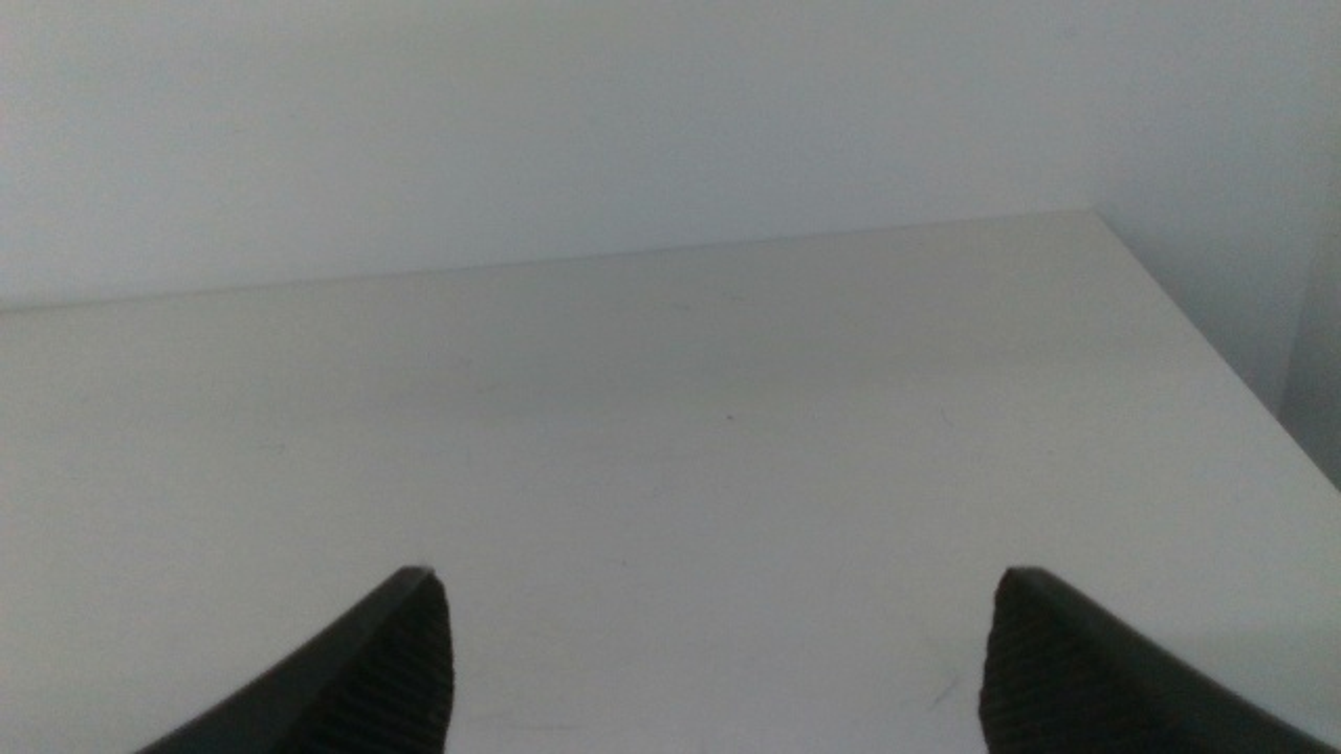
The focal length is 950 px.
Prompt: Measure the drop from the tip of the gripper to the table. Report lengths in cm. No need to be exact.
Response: 16 centimetres

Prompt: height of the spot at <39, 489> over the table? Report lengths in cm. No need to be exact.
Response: 0 centimetres

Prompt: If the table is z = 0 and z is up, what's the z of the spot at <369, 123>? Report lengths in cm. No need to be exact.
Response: 10 centimetres

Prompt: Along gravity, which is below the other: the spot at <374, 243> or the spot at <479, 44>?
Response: the spot at <374, 243>

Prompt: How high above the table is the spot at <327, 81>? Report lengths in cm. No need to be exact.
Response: 13 centimetres

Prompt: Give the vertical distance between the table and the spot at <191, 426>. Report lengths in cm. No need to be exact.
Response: 0 centimetres

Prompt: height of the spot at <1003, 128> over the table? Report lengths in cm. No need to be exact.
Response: 6 centimetres

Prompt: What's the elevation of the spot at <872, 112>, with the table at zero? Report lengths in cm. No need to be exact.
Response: 8 centimetres

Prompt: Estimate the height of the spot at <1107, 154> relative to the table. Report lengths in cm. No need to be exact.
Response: 3 centimetres

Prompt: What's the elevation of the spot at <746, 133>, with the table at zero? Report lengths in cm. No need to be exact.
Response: 7 centimetres

